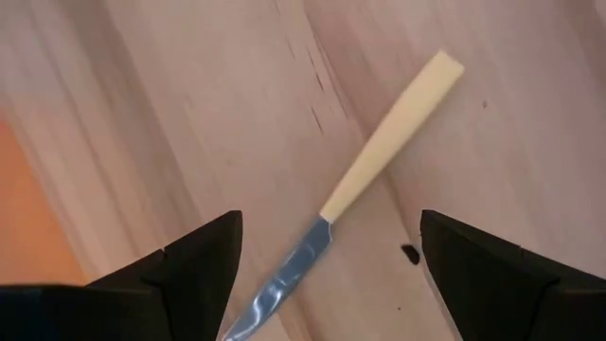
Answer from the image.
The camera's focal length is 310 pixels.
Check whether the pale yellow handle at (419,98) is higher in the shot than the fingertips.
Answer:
Yes.
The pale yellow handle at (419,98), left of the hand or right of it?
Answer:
Horizontally, the pale yellow handle at (419,98) is offset from the gripper to the right.
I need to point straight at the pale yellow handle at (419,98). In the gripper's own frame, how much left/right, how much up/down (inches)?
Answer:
In the end effector's frame, pointing the fingers straight at the pale yellow handle at (419,98) calls for a shift of 2.0 inches right and 1.4 inches up.
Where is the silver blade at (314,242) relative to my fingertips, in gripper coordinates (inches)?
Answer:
The TCP reaches the silver blade at (314,242) after a tool-frame translation of 0.2 inches left, 1.8 inches down and 2.4 inches forward.
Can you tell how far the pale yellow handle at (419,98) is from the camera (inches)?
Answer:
From where the picture was taken, the pale yellow handle at (419,98) is about 6.6 inches away.
